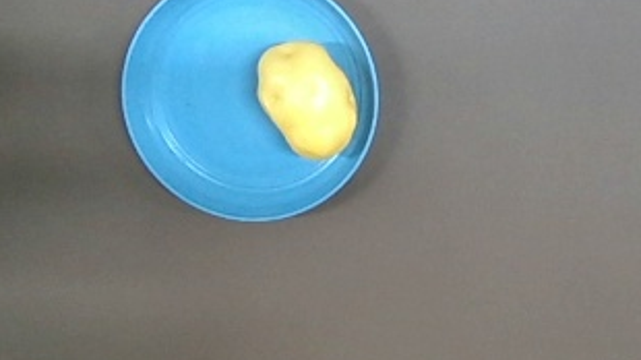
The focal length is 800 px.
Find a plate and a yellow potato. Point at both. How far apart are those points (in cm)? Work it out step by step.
Plate: at (205, 135), depth ≈ 64.2 cm
Yellow potato: at (307, 94), depth ≈ 59.0 cm
Offset in the image plane ≈ 9.4 cm
Depth offset = 64.2 - 59.0 = 5.2 cm
Total distance = sqrt(offset in the image plane^2 + depth offset^2) = sqrt(9.4^2 + 5.2^2) = 10.7 cm
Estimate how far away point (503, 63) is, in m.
0.639
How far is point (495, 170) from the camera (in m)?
0.655
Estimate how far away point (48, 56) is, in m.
0.639
